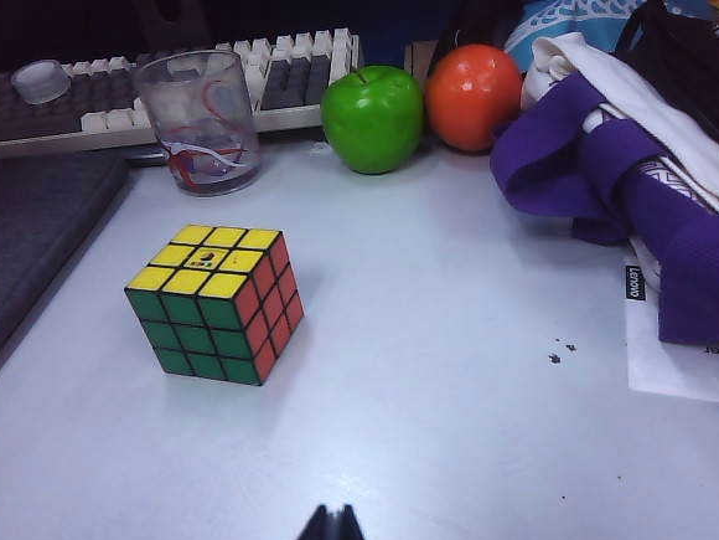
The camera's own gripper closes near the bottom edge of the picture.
1. Is the green apple beyond where the jaws end up after a 8 in advance along their pointing direction? Answer yes or no.
yes
2. Would the tool's pointing direction hit within 0.3 in of the green apple? Answer yes or no.
no
